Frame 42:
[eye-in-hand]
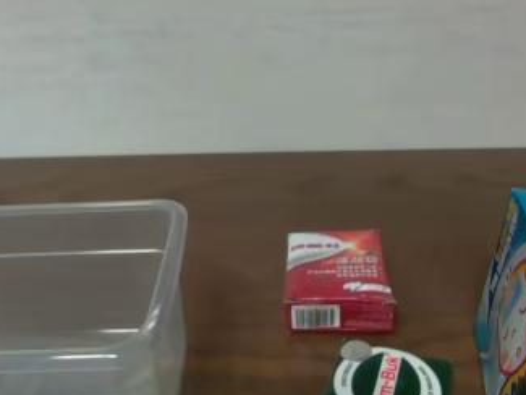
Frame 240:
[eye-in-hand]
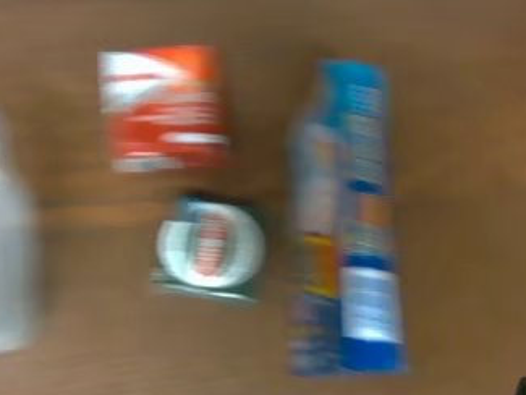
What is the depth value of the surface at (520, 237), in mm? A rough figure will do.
390 mm
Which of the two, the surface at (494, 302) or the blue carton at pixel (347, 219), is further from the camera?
the surface at (494, 302)
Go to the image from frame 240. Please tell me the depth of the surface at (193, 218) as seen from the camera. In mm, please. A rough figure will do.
339 mm
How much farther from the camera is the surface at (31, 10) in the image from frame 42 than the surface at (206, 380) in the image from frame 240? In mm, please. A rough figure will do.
229 mm
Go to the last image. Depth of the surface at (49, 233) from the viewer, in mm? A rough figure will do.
352 mm
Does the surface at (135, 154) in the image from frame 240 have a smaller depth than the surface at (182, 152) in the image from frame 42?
yep
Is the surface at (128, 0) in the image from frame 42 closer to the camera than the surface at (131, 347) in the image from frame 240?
nope
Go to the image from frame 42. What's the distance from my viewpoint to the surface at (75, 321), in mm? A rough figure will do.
354 mm
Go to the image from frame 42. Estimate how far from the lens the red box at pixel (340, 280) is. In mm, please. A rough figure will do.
341 mm
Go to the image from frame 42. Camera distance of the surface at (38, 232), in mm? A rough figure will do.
326 mm
